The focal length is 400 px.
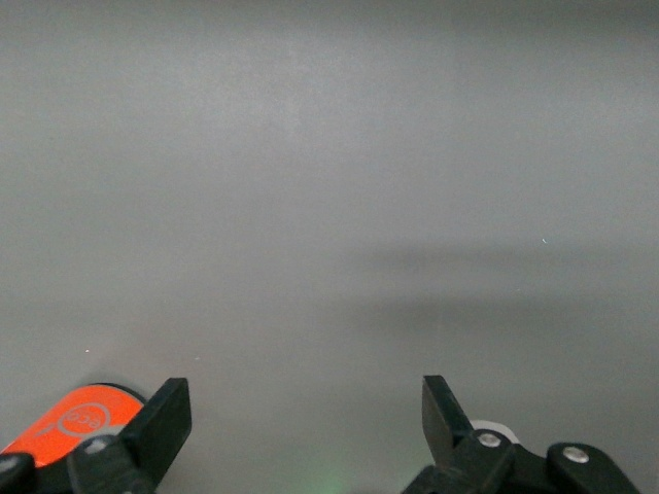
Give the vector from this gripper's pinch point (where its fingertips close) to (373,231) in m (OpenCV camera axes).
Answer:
(0.068, -0.091, 0.402)

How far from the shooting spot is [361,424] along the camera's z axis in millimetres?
641

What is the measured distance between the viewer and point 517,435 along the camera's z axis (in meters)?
0.625

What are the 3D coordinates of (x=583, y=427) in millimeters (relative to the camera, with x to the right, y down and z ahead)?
(389, 274, 614)

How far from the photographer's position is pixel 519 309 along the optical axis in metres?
0.578

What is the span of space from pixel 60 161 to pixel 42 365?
344mm

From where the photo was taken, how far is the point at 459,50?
505mm

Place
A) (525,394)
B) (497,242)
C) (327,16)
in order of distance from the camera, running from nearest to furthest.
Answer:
(327,16)
(497,242)
(525,394)

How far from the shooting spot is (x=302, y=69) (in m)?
0.523

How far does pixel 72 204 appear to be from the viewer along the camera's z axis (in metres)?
0.589

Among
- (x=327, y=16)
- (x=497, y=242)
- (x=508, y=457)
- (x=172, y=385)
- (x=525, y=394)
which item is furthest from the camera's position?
(x=525, y=394)

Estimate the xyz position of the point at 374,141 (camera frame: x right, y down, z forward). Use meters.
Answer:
(0.056, -0.148, 0.538)

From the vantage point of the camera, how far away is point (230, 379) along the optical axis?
0.639 metres

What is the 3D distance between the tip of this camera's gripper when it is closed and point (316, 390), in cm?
49.4

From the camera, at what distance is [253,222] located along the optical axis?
0.576 m

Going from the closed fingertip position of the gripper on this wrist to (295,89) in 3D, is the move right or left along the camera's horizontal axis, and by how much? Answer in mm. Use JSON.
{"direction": "left", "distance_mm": 40}

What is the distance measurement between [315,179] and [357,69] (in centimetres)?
15.3

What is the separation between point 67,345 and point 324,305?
43.1 centimetres

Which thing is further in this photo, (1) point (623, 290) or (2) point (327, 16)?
(1) point (623, 290)

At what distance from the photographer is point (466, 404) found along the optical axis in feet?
2.031

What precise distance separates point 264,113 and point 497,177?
0.328 m

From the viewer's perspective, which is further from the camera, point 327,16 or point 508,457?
point 327,16

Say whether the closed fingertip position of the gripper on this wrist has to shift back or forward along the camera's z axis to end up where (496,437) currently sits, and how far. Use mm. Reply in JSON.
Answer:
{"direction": "back", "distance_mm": 62}

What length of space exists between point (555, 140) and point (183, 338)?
0.609 m

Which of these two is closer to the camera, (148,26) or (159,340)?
(148,26)

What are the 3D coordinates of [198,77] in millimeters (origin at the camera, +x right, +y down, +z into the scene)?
(-181, -234, 534)

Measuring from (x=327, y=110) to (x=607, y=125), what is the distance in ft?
1.194
